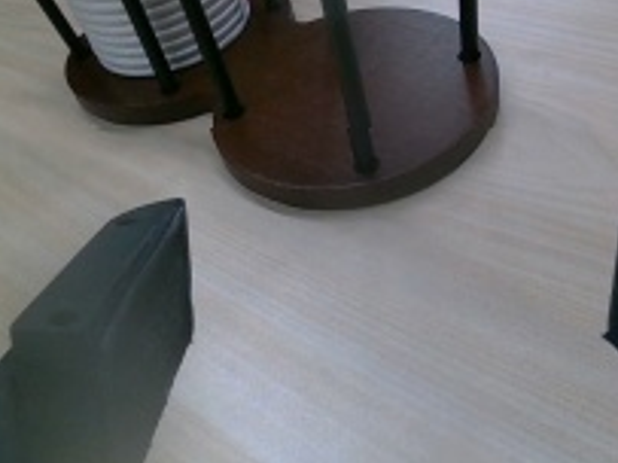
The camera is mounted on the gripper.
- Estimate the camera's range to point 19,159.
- About 28.2 centimeters.
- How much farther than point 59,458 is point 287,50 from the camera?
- About 19.8 centimeters.
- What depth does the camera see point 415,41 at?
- About 25.3 centimeters.
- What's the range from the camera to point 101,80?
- About 28.9 centimeters.
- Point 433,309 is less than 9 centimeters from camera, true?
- No.
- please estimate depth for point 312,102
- About 24.3 centimeters.
